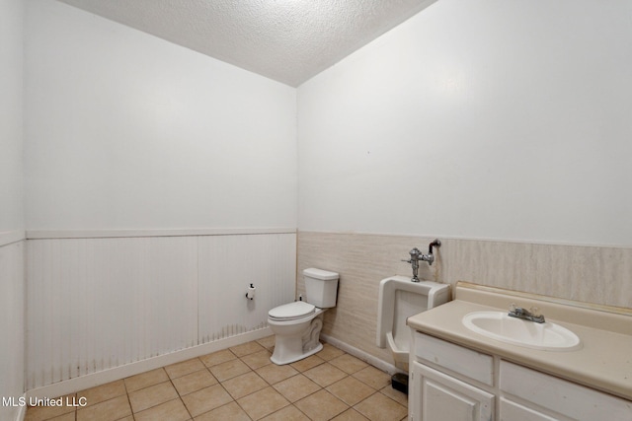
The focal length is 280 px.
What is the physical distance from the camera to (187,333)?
231 centimetres

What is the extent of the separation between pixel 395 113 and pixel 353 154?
49 cm

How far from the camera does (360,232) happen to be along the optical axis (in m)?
2.32

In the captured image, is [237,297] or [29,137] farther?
[237,297]

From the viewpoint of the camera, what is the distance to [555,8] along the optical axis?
1.37 meters

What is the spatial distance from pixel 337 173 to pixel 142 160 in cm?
159

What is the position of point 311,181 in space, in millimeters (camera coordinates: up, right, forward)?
(294, -46, 2846)

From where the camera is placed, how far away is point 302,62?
2.59 metres

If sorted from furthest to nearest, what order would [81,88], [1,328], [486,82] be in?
[81,88], [486,82], [1,328]

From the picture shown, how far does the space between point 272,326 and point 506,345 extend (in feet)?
5.43

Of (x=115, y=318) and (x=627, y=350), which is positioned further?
(x=115, y=318)

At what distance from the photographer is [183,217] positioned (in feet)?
7.59

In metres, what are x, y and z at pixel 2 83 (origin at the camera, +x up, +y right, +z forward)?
(0.61, -1.50, 1.32)

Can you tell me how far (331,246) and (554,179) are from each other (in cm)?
167

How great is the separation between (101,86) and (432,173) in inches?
94.6

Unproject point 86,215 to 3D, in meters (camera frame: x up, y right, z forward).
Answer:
(-0.03, -1.58, 1.91)

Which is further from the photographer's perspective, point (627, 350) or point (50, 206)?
point (50, 206)

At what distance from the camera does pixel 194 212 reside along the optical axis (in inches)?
93.2

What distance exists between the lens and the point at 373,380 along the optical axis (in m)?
2.00

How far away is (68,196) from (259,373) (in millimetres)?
1824

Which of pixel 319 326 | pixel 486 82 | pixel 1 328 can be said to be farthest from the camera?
pixel 319 326

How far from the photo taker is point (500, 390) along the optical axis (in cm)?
103

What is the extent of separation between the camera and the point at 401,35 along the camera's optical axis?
2.05 metres
